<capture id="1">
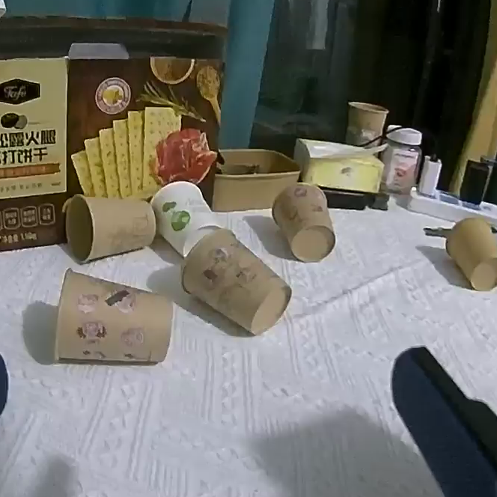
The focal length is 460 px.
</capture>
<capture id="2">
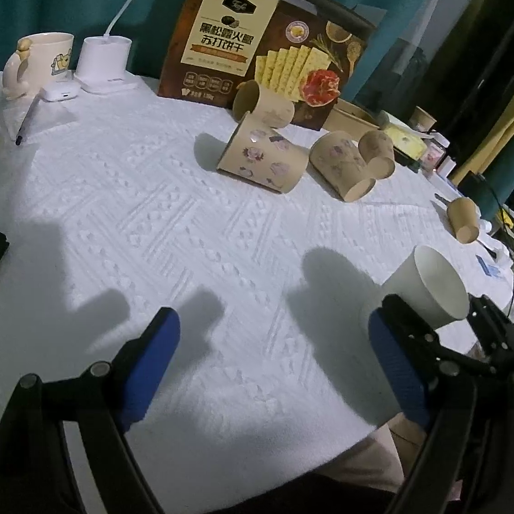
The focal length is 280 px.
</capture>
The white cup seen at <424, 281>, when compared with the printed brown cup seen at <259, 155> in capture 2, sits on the right.
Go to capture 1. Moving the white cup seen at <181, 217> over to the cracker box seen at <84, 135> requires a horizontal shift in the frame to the left.
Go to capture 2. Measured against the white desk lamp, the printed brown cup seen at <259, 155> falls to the right in the image.
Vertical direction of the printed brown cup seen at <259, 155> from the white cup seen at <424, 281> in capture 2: up
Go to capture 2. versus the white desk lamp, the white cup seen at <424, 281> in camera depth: closer
